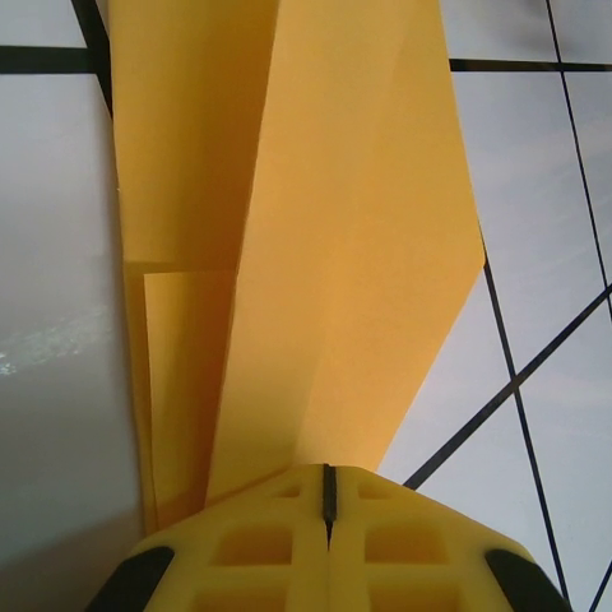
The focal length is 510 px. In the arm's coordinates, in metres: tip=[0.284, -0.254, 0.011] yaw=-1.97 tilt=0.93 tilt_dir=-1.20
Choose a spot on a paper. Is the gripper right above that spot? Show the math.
Paper: at (293, 172)
Going straight down, the gripper lands at: (302, 486)
Error right in the image ≈ -0.011 m
Error up in the image ≈ 0.058 m
Image right, in the arm's axes = (cos(yaw), sin(yaw)) = (cos(-1.97), sin(-1.97)) = (-0.389, -0.921)
Image up, in the arm's axes = (-sin(yaw), cos(yaw)) = (0.921, -0.389)
Move = error right × image right + error up × image up = -0.011 × (-0.389, -0.921) + 0.058 × (0.921, -0.389) = (0.058, -0.012) m
Target = tip + move = (0.284, -0.254) + (0.058, -0.012) = (0.342, -0.266) m
Length of the move = √(0.058² + (-0.012)²) = 0.059 m
Lined up (within 0.02 m)? 0.059 ≥ 0.02, so no
